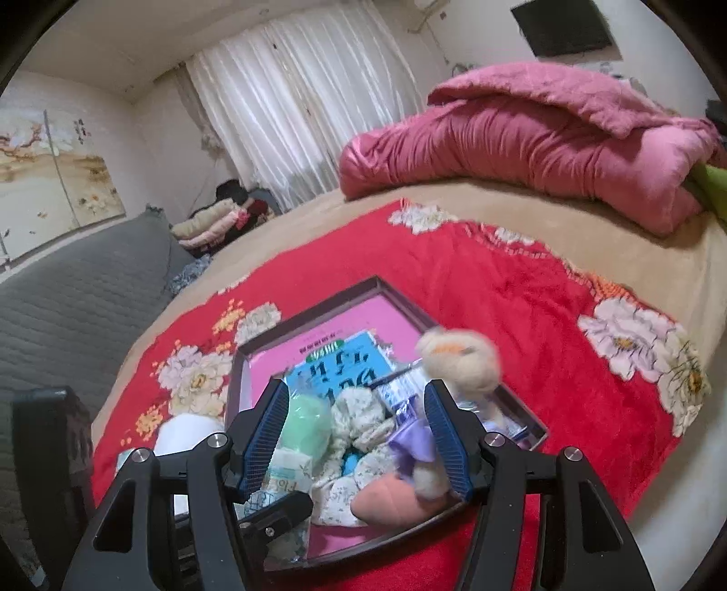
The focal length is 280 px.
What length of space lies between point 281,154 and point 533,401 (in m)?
2.91

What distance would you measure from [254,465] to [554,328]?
0.25 m

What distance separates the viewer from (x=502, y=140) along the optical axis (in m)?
0.48

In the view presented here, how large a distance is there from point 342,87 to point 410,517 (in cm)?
320.2

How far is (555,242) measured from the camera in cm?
32.1

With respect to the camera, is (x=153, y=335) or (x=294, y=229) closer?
(x=153, y=335)

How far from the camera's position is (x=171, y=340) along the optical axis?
0.63 m

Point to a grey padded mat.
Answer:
[68, 290]

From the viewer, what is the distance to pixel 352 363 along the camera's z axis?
0.30m

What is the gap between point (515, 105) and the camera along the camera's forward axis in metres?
0.42

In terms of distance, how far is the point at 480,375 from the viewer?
145mm

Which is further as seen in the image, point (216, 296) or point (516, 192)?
point (216, 296)

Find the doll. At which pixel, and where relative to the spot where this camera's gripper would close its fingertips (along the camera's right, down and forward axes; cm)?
[455, 359], offset (5.5, -0.8, 2.5)

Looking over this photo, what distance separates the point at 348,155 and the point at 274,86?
6.802ft

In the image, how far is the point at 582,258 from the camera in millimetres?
270

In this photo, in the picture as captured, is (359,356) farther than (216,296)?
No

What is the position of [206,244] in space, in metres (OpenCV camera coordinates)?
(-1.088, -0.480, 1.762)

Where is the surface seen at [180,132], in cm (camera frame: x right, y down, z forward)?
(-185.8, -186.5, 202.7)

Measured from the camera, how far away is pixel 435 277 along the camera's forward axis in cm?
36.4
